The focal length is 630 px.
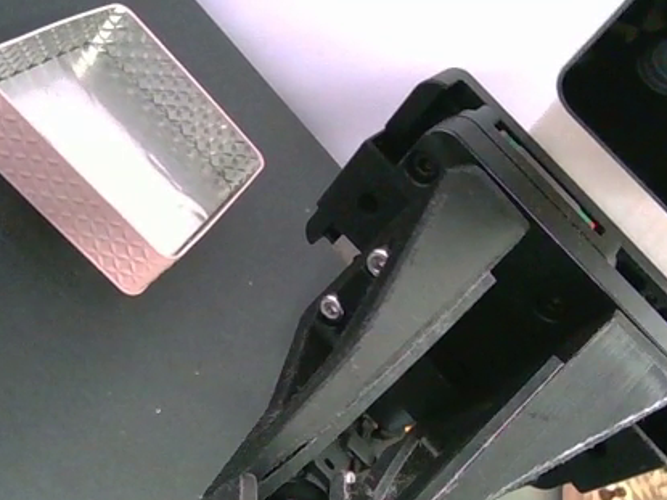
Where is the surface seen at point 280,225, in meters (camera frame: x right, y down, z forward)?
(-0.051, -0.022, 0.594)

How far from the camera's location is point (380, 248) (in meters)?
0.140

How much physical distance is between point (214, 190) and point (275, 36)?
273 mm

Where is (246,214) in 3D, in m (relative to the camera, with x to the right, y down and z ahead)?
(-0.078, -0.031, 0.563)

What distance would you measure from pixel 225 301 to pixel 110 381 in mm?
131

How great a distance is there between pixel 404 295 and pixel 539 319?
0.039 m

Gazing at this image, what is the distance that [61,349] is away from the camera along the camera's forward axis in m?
0.363

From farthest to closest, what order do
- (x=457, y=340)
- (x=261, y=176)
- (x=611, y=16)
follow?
(x=261, y=176), (x=457, y=340), (x=611, y=16)

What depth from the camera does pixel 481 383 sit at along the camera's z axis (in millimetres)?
158

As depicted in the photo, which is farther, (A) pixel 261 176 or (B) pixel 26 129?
(A) pixel 261 176

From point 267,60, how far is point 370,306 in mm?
682

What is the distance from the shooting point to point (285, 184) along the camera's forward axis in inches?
25.06

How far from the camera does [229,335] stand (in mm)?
472

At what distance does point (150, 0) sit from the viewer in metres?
0.624

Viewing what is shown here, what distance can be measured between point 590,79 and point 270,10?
66.7 centimetres

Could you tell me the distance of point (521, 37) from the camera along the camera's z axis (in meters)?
0.666

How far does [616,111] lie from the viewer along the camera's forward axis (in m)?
0.113

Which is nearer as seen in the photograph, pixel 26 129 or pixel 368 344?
pixel 368 344

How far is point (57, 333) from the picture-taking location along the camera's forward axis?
0.366 meters

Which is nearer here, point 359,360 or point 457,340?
point 359,360

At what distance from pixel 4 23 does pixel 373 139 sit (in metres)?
0.424

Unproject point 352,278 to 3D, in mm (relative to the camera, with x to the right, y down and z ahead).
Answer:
(4, 7, 153)

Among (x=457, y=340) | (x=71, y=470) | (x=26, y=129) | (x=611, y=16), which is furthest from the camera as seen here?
(x=26, y=129)
